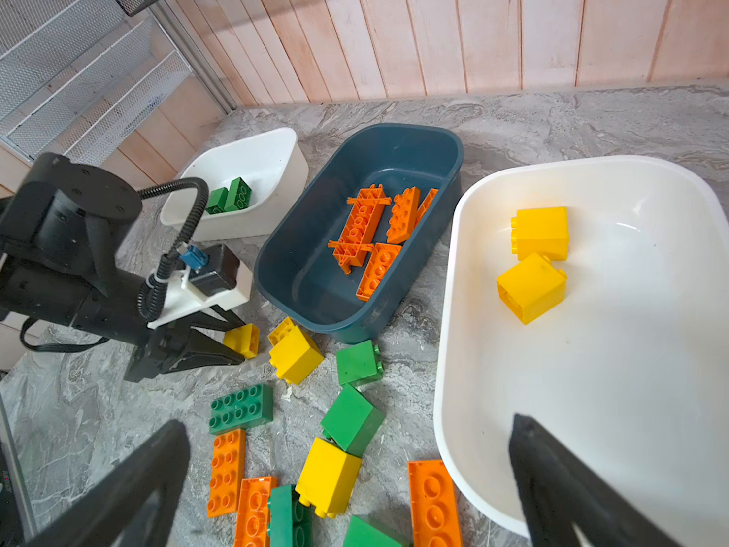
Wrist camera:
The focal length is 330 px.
(1) Which has the lower depth value, the dark teal plastic tub @ (x=396, y=156) or the white container @ (x=646, y=370)?
Solution: the white container
(2) What distance separates the yellow lego @ (x=330, y=468) from the camera?
Solution: 25.5 cm
(3) Depth of the small yellow plastic brick @ (x=531, y=286) from the viewer?
Solution: 26.2 cm
(4) How much jaw opening does the yellow lego @ (x=330, y=468) require?
Solution: 4.2 cm
